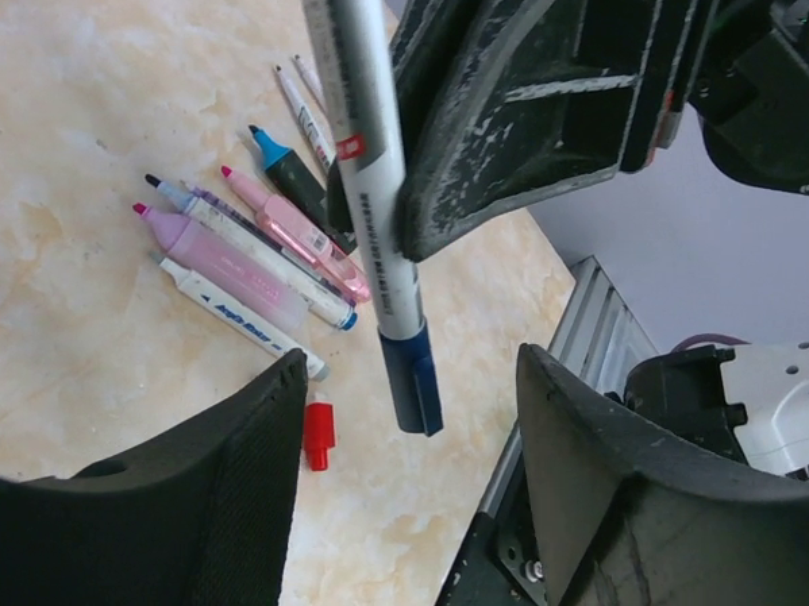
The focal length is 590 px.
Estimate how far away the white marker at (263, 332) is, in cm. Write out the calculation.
Real size ~ 10.5 cm
Edge pixels: (159, 261), (326, 376)
Apparent size = sqrt((326 - 159)**2 + (376 - 261)**2) = 203 px
Depth = focal length * real size / apparent size = 590 * 10.5 / 203 = 30.5 cm
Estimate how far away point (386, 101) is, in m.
0.087
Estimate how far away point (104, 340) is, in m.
0.254
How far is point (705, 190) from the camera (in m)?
0.605
